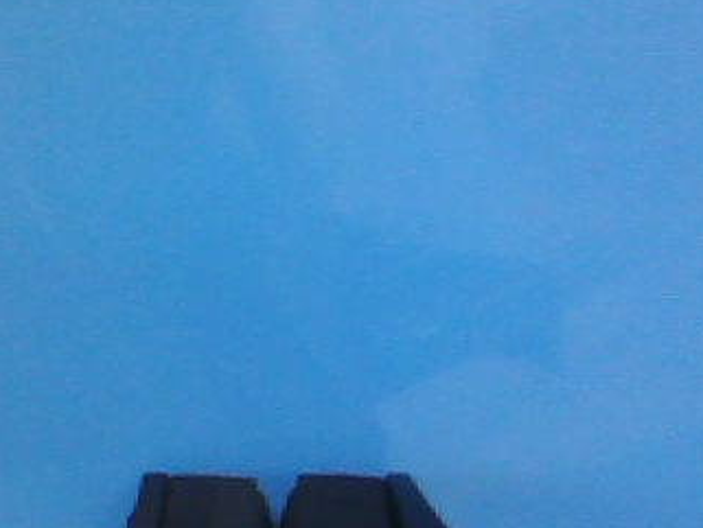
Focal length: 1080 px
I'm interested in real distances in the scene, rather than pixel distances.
Q1. How far from the spot at (169, 163) is the spot at (493, 79)?
A1. 3.8 cm.

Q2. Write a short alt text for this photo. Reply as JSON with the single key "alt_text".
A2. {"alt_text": "Two dark gripper fingertips in front of a plain blue surface"}

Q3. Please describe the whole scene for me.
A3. A smooth blue surface with faint lighter patches fills nearly the whole view. Two dark gripper fingertips poke in at the bottom edge with a small gap between them. No other distinct objects can be seen.

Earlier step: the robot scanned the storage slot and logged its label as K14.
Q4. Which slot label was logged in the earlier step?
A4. K14

Q5. What's the as-the-crow-flies distance from the spot at (88, 139) to the point at (231, 128)?
A5. 1.6 cm.

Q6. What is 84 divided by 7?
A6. 12

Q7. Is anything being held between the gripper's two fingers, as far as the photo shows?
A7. Nothing visible

